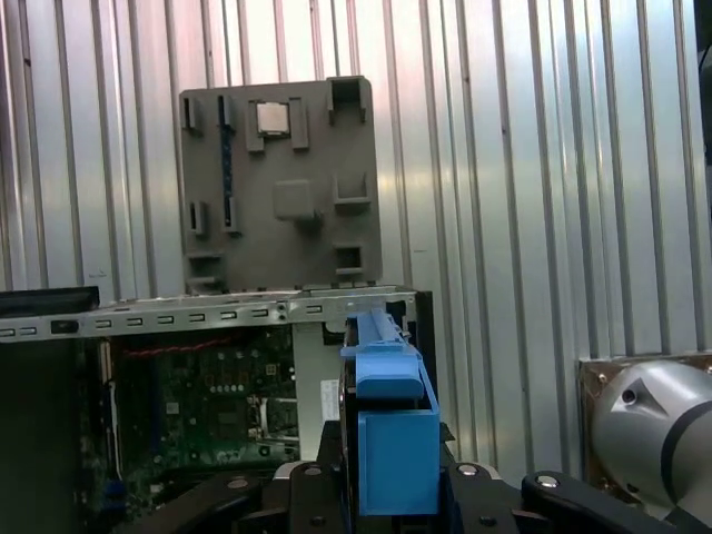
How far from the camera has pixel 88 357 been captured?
1.511 ft

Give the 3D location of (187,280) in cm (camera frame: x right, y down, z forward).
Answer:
(-16.5, 0.9, 43.7)

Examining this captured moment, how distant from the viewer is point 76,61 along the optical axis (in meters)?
0.48

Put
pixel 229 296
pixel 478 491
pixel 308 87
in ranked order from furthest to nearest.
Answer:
pixel 308 87 > pixel 229 296 > pixel 478 491

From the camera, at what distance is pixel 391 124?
481 millimetres

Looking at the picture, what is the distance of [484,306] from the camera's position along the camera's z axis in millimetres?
485

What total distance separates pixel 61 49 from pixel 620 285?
0.67 m

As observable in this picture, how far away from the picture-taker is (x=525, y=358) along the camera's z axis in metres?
0.48

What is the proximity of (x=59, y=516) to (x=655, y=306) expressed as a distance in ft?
2.15

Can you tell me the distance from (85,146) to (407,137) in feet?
1.17

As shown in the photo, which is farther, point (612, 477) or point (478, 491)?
point (612, 477)

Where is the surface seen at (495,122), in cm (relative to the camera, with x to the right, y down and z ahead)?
(15.6, -16.4, 48.2)

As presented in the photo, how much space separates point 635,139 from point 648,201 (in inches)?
2.77

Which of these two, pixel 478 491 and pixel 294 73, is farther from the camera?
pixel 294 73

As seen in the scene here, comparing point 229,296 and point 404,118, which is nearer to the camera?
point 229,296

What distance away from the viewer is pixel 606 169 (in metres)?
0.48

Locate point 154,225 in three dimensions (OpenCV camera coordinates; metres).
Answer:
(-0.219, -0.051, 0.482)

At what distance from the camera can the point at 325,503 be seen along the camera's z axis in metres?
0.10

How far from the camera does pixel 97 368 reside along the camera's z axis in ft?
1.51

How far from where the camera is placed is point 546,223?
0.48 metres

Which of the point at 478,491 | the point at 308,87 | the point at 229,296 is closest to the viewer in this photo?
the point at 478,491

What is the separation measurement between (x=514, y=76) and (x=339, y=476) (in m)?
0.49

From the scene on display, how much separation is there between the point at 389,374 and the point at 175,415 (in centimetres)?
41.5
